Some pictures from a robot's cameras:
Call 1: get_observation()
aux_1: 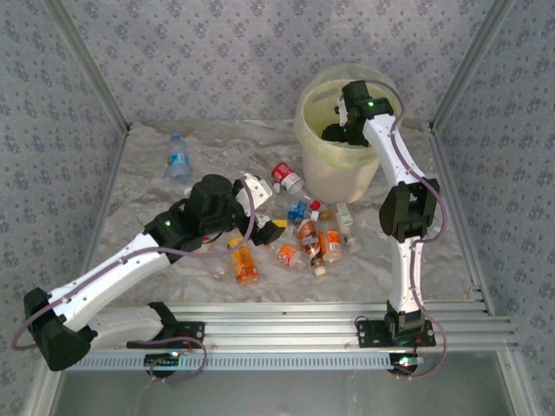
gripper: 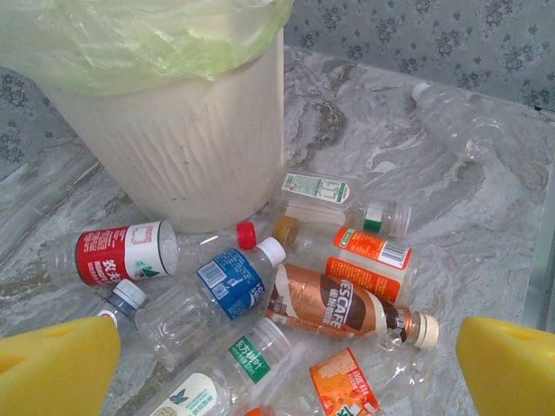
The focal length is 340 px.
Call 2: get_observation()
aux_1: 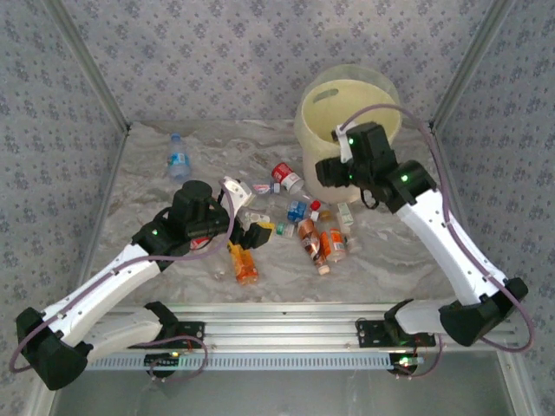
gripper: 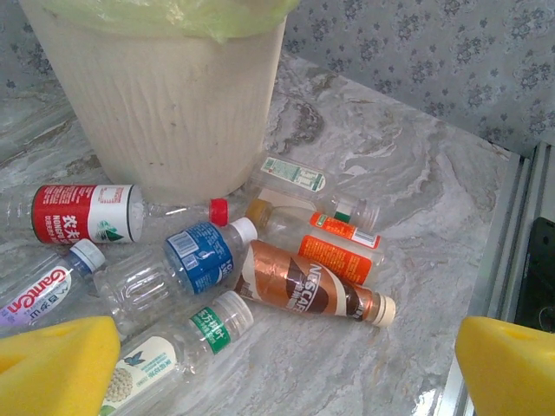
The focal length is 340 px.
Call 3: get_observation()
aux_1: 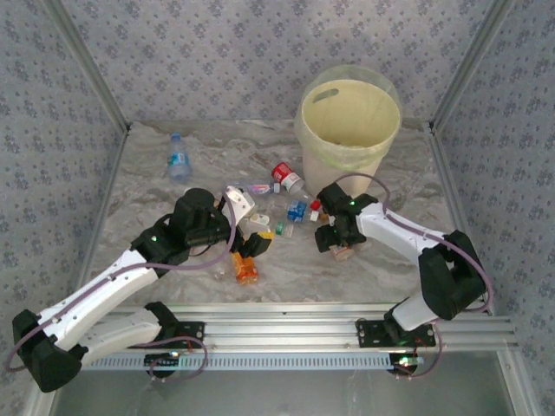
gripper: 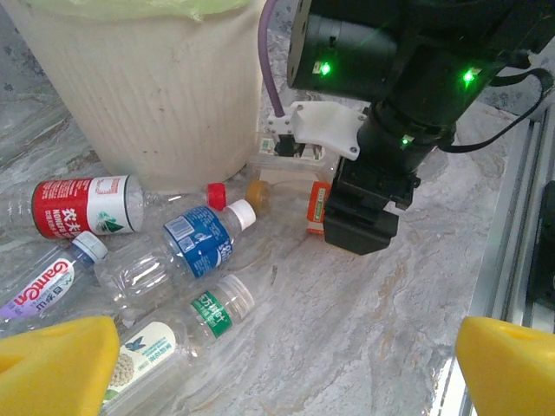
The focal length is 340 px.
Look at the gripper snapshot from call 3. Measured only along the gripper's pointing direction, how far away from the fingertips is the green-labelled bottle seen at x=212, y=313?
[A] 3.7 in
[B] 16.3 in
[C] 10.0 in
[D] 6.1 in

D

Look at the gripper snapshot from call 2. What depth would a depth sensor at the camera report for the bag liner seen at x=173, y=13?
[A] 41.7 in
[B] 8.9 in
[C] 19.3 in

B

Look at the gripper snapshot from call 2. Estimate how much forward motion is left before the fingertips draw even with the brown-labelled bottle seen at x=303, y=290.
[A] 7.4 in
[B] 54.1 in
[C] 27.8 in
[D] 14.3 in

A

